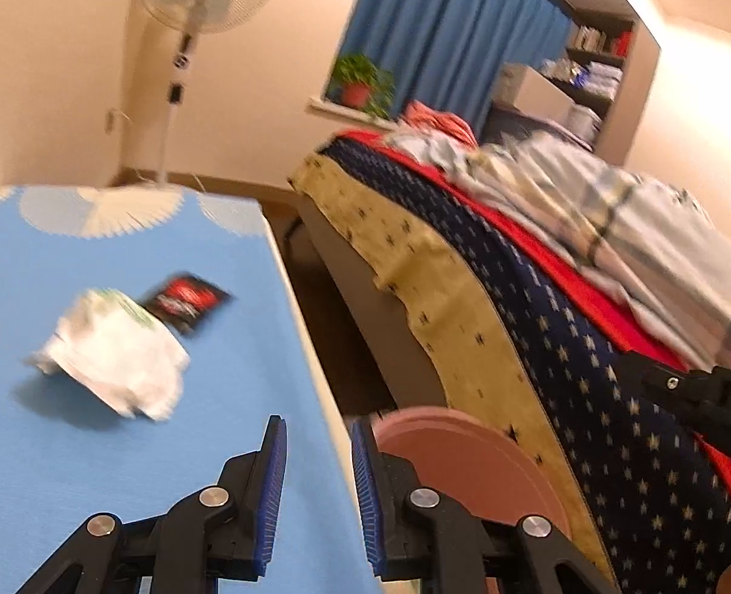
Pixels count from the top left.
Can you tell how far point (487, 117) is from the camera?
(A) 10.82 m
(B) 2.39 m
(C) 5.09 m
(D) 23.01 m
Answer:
B
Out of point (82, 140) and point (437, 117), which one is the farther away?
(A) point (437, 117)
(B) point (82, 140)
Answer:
A
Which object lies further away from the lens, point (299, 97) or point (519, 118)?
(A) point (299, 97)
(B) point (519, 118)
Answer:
B
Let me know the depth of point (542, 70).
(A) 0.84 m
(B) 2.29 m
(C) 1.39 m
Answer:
B
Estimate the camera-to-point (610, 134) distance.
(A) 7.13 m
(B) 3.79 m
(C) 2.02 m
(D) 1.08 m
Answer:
C
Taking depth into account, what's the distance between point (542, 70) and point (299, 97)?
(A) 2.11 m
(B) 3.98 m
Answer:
A
